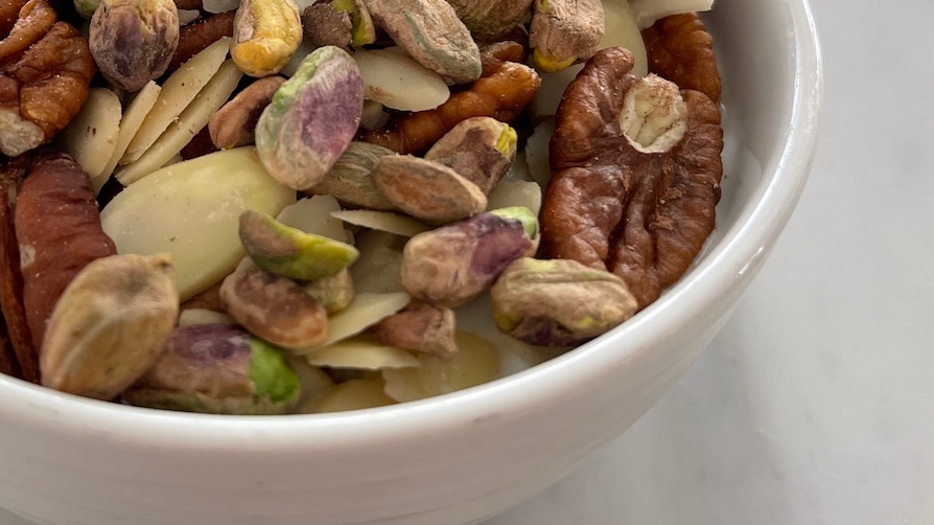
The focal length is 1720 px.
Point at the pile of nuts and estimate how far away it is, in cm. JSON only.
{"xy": [248, 88], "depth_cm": 19.9}
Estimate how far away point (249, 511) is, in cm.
17.1
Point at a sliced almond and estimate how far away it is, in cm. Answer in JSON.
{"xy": [178, 97], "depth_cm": 20.0}
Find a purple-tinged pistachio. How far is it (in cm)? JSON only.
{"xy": [218, 375], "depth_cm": 17.6}
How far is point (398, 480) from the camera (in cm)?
17.1
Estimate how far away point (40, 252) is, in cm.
18.5
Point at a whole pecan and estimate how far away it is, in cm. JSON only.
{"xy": [632, 176], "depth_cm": 20.2}
